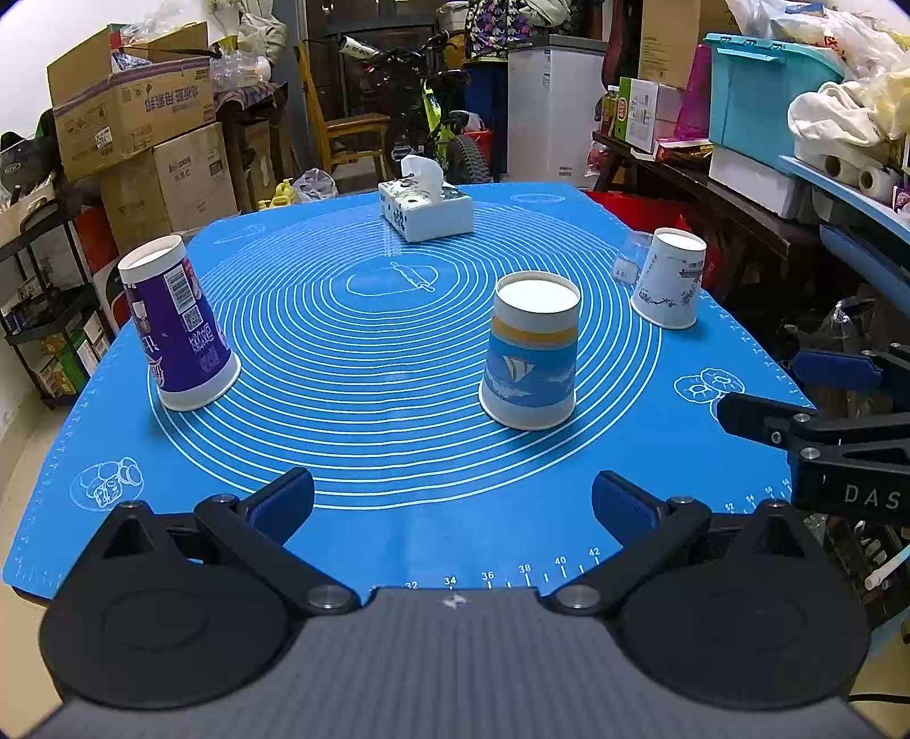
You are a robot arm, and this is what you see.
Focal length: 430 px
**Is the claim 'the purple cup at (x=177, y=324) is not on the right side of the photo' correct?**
yes

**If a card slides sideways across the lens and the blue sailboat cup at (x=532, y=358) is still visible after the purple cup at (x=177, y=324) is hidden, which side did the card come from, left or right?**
left

